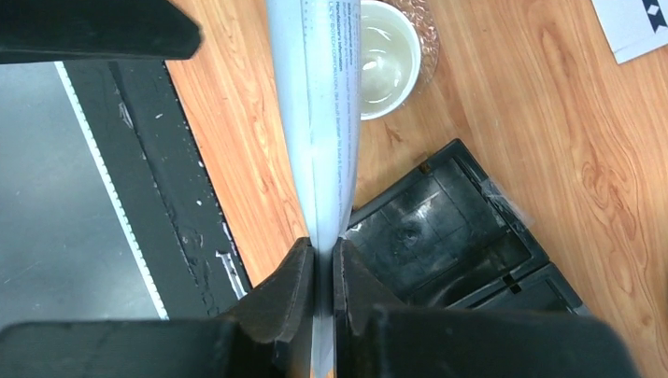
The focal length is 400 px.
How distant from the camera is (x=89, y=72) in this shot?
44.7 cm

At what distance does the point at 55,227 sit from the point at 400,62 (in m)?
0.464

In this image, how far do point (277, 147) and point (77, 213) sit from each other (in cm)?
27.3

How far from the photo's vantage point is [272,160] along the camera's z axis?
1.399 ft

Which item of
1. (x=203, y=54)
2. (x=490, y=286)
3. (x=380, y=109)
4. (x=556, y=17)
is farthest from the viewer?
(x=203, y=54)

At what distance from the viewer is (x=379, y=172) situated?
16.00 inches

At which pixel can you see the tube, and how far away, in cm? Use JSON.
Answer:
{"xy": [318, 90], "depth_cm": 11.9}

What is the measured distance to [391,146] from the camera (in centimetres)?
40.0

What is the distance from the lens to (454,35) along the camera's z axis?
0.375m

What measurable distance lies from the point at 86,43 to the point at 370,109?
0.692 feet

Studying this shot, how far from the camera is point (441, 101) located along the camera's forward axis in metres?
0.386

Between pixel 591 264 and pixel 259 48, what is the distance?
38.7cm

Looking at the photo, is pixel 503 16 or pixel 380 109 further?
pixel 503 16

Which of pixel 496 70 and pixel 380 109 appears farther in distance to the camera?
pixel 496 70

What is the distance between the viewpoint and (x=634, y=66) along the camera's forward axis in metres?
0.351

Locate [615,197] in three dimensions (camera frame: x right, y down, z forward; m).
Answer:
(0.255, 0.008, 0.368)

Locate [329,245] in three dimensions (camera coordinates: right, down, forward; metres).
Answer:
(-0.002, 0.018, 0.130)

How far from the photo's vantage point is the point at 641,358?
0.033 metres
